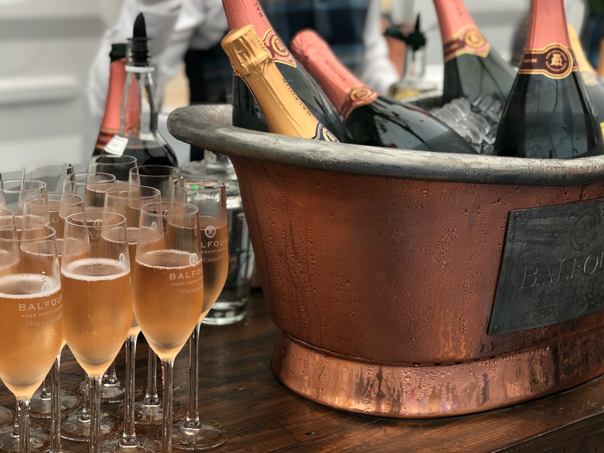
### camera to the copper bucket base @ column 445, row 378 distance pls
1.034m.

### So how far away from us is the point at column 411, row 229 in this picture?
0.974m.

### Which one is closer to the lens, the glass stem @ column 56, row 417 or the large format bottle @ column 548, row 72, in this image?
The glass stem.

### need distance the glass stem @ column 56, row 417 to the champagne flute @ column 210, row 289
0.171m.

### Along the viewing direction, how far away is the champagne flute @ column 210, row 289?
1.025m.

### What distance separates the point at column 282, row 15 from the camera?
2.277m.

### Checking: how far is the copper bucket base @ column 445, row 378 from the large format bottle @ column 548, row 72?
0.315m.

